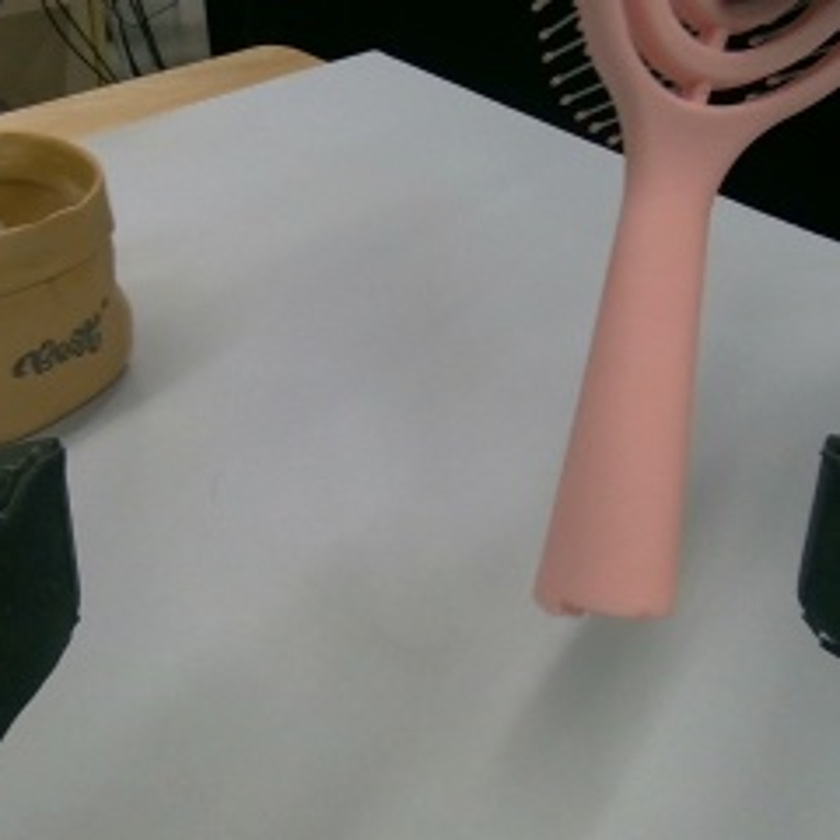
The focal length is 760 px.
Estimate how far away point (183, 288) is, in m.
0.335
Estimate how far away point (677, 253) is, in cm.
15.9
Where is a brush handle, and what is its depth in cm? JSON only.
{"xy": [607, 572], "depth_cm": 16.0}
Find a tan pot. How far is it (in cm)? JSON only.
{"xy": [5, 327], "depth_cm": 23.0}
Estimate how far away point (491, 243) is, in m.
0.387
